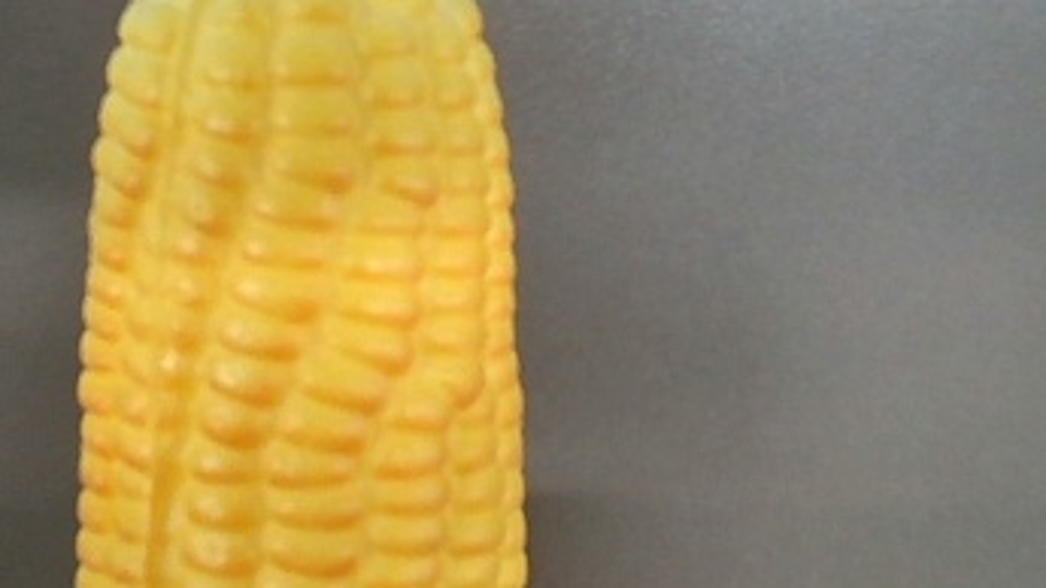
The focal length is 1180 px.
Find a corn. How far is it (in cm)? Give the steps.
Pixel: (298, 386)
Endpoints: (89, 287), (513, 287)
Size in the image = 513 - 89 = 424 px
Actual size ≈ 4.1 cm
Depth = focal length * actual size / size in the image = 1180 * 4.1 / 424 = 11.4 cm
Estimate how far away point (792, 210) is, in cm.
15.9
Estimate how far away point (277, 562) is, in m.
0.11
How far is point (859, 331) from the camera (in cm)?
16.3
